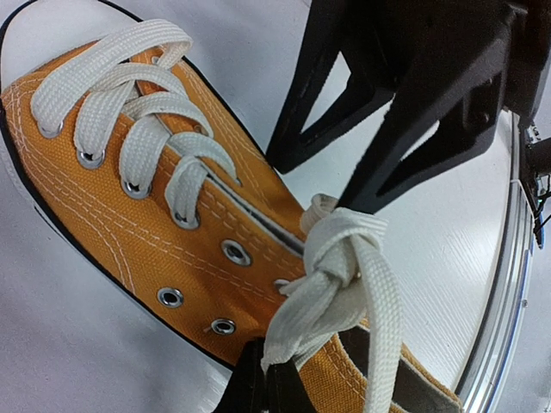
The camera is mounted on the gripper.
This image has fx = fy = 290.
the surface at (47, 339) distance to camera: 9 centimetres
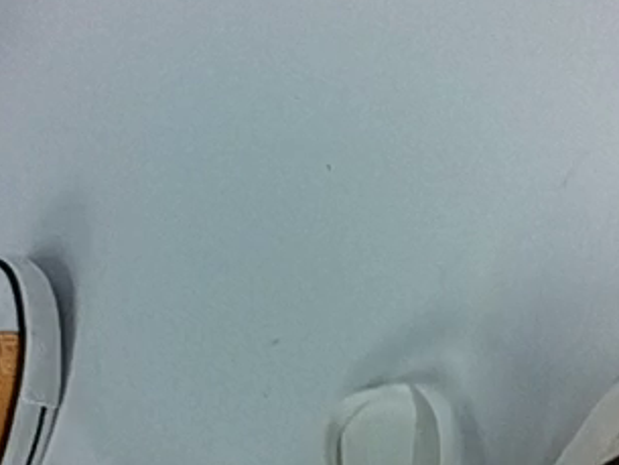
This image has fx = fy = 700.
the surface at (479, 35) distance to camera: 34 centimetres
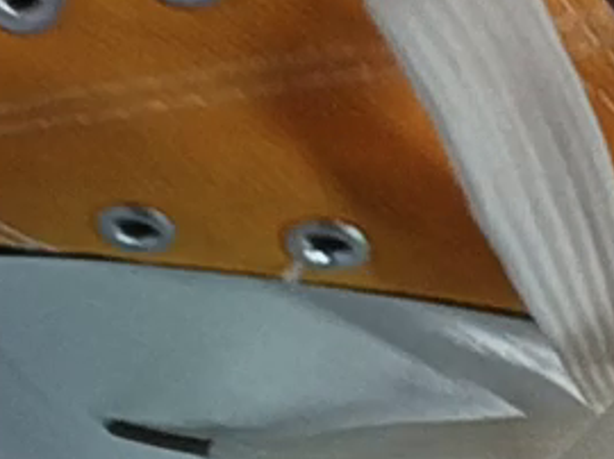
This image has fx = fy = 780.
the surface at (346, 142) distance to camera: 7 centimetres
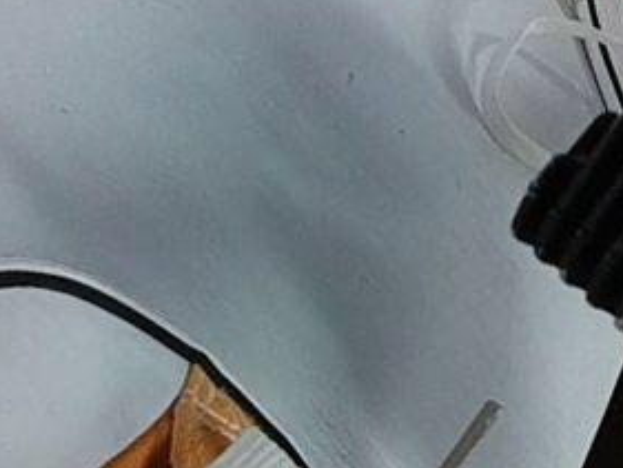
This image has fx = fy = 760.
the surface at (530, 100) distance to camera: 28 centimetres
